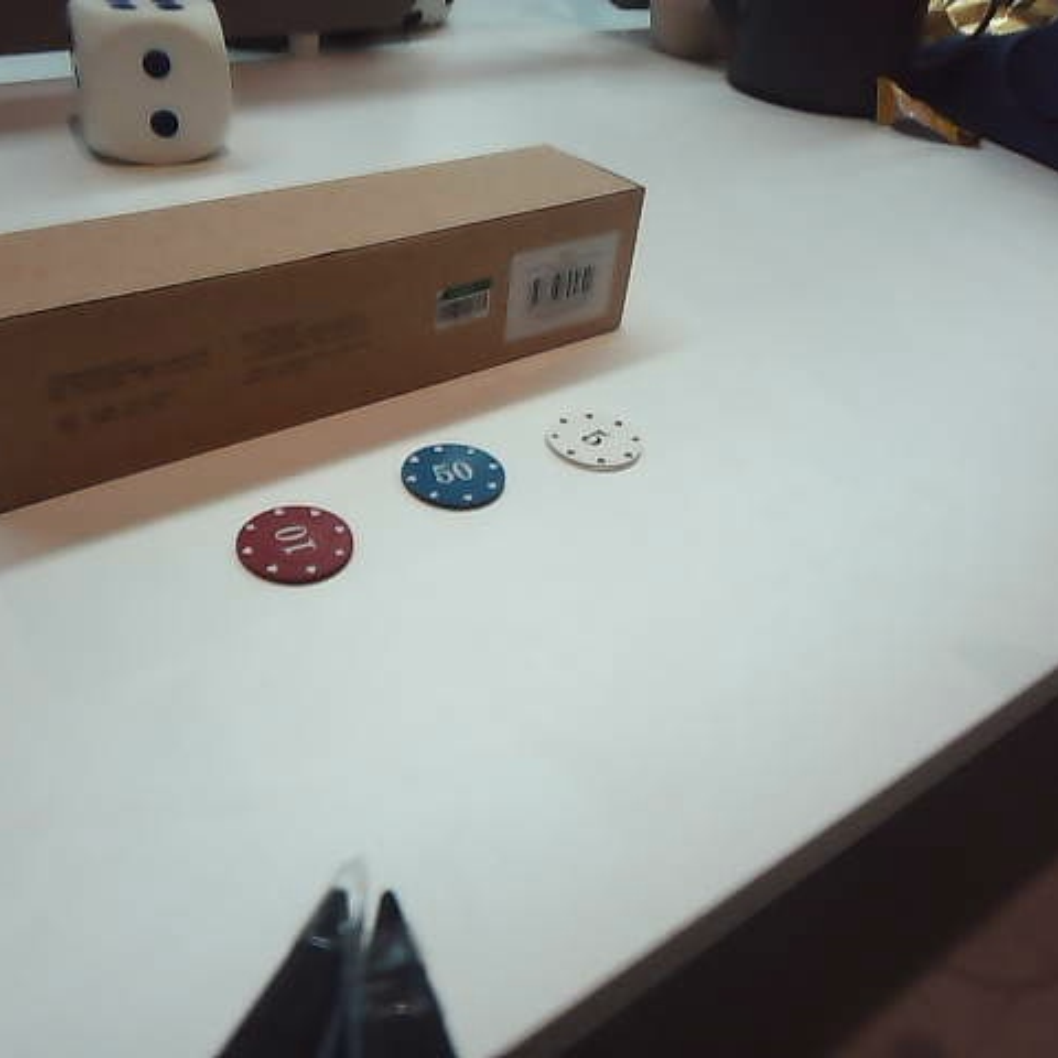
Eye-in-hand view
Planning a pinch grasp: is the red chip at x=296, y=545 narrower than the 7 centimetres finger gap?
Yep
Estimate the distance between the camera and the box. Give it in centimetres. Say it as you would aloud.
Thirty-six centimetres
From the camera, how far is the blue chip at x=455, y=474? Give it in centimetres. Say it as you would aloud.
Thirty-seven centimetres
